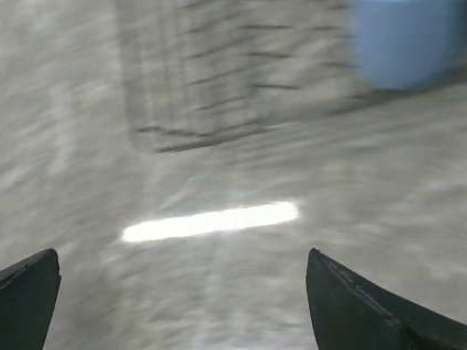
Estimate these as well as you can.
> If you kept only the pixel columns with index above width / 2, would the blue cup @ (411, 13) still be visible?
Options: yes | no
yes
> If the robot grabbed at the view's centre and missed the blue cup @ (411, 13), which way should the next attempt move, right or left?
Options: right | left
right
